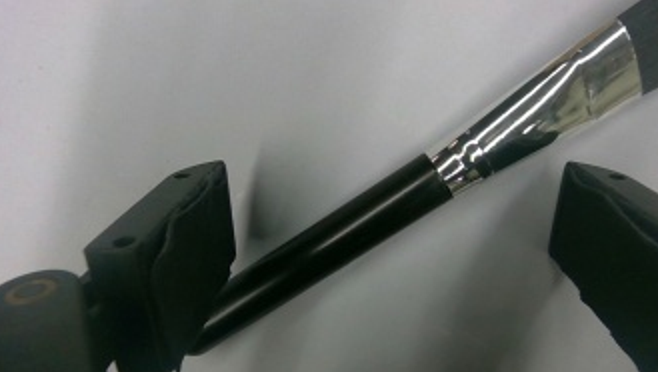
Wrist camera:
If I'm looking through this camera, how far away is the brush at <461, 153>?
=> 9.3 centimetres.
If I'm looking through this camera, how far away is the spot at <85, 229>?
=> 12.3 centimetres.
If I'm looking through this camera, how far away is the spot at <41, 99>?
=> 12.0 centimetres.
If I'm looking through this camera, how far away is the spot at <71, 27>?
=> 11.6 centimetres.
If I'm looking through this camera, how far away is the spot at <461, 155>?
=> 9.3 centimetres.
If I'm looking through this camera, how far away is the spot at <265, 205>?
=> 11.4 centimetres.
